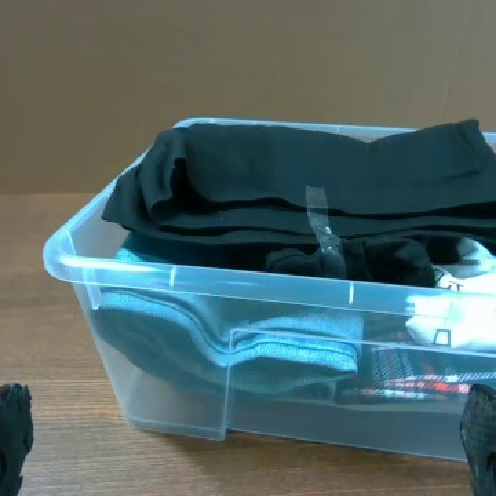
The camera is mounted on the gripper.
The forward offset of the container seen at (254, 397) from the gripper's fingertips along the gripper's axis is twelve centimetres.
